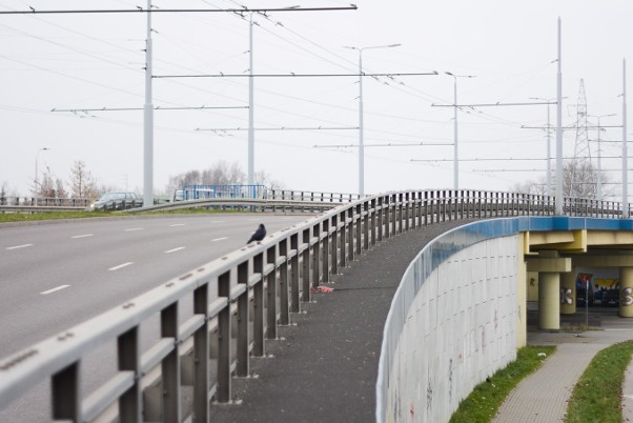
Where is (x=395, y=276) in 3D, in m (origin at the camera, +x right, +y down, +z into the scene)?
(1.23, 1.00, 17.40)

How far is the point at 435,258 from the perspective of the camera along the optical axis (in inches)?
895

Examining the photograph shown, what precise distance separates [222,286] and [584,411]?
89.1 ft

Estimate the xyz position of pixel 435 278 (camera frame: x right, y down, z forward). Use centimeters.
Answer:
(243, 136, 2288)

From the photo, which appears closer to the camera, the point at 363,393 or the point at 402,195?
the point at 363,393

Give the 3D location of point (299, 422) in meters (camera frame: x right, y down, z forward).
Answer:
(-0.12, 1.49, 8.00)

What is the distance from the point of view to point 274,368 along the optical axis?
990 cm

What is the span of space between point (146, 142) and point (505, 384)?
20822mm

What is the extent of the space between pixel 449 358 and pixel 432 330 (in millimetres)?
4138

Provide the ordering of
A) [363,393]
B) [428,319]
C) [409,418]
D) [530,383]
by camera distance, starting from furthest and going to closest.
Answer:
[530,383], [428,319], [409,418], [363,393]

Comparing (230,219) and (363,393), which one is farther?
(230,219)

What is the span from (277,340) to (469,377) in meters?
21.7

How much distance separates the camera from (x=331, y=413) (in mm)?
8277

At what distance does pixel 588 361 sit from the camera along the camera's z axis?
4889cm

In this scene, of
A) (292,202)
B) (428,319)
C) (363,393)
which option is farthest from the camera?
(292,202)

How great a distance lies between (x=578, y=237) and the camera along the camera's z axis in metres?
59.4

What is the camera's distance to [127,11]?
3111 centimetres

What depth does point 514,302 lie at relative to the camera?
150 ft

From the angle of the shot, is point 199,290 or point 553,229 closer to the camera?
point 199,290

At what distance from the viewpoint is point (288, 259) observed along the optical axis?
12470 millimetres

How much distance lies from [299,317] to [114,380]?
7935mm

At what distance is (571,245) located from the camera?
60394 mm

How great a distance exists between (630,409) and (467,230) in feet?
30.1
